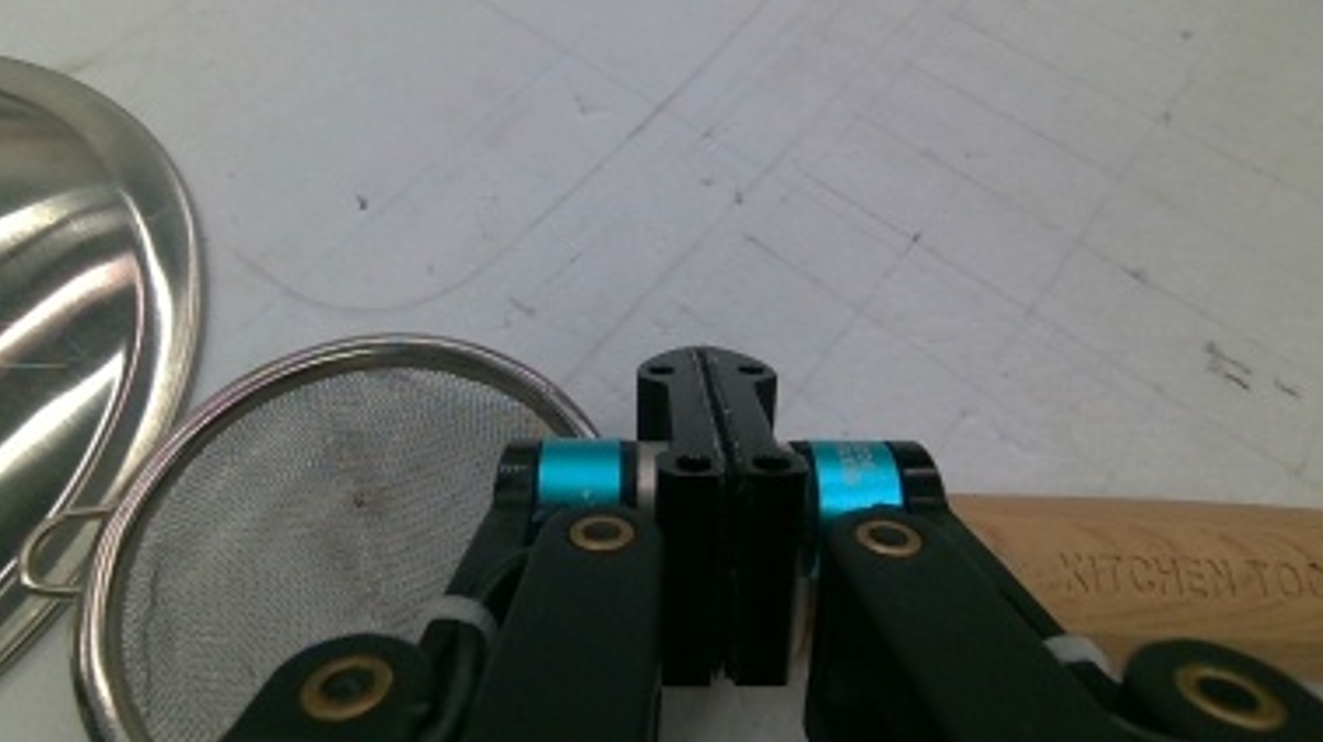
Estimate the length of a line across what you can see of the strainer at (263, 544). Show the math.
Real span ≈ 7.2 cm
Edge pixels: (77, 657), (541, 377)
Span in pixels = √((541 − 77)² + (657 − 377)²) = 542 px
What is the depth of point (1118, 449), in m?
0.123
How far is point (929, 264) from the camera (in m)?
0.139
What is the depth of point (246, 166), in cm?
14.5
